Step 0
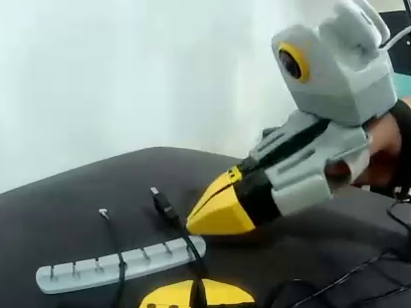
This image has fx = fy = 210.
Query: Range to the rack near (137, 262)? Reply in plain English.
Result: Depth: 123 millimetres.
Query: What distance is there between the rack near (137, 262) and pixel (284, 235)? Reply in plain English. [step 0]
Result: approx 129 millimetres
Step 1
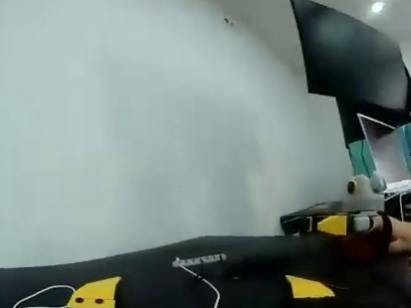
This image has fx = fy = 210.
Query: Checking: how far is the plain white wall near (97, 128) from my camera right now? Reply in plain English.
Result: About 603 millimetres.
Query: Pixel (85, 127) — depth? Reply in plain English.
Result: I'd say 573 millimetres.
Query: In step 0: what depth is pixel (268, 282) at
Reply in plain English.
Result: 117 millimetres, roughly.
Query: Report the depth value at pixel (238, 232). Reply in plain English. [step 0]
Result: It's about 130 millimetres away.
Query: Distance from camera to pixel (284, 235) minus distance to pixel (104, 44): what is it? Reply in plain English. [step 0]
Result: I'd say -162 millimetres.
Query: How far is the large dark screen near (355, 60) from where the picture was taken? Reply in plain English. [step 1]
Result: The large dark screen near (355, 60) sits about 537 millimetres away.
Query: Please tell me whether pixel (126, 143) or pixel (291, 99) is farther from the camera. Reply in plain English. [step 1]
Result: Pixel (291, 99) is more distant.
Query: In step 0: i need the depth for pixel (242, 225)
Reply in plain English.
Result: Estimated at 127 millimetres.
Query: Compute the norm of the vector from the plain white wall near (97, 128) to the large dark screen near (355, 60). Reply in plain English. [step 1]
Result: 884 millimetres
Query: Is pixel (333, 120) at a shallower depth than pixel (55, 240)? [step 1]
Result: no
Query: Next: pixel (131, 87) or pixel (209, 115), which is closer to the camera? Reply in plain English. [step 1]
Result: Pixel (131, 87) is nearer.
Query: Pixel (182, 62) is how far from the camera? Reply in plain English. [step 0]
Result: It's 519 millimetres away.
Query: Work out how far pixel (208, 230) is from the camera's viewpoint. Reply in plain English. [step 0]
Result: It's about 137 millimetres away.
